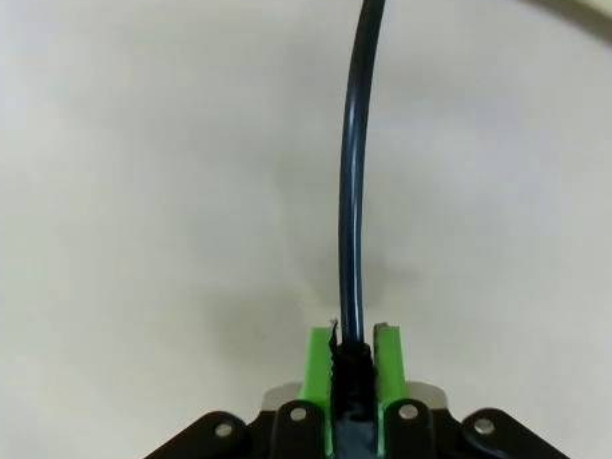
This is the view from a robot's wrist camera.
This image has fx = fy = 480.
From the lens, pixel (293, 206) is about 19.9 centimeters away.
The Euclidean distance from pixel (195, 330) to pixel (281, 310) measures 4.2 centimeters.
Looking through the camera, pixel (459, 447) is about 9.2 centimeters away.
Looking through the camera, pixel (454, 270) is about 20.0 centimeters away.
